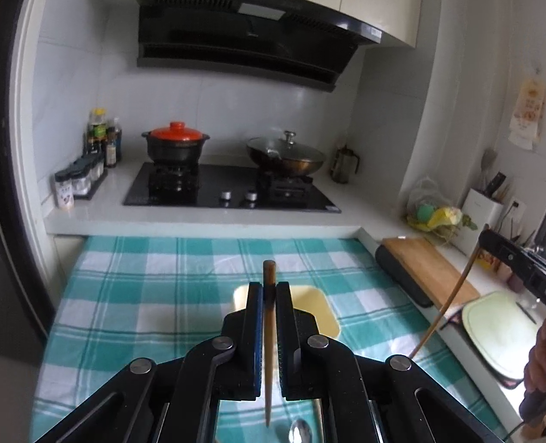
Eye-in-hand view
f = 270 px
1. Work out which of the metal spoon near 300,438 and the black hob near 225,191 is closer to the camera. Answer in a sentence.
Out of the metal spoon near 300,438 and the black hob near 225,191, closest to the camera is the metal spoon.
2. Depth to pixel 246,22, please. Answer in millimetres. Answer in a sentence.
From the viewpoint of this photo, pixel 246,22 is 792 mm away.
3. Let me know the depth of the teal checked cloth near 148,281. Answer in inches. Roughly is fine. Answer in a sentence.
In this image, the depth of the teal checked cloth near 148,281 is roughly 22 in.
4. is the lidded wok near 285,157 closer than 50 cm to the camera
no
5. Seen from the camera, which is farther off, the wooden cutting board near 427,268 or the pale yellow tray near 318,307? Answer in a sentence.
Measured from the camera, the farther of the wooden cutting board near 427,268 and the pale yellow tray near 318,307 is the wooden cutting board.
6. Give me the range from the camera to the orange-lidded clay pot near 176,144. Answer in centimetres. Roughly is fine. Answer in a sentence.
The distance between the lens and the orange-lidded clay pot near 176,144 is 82 cm.
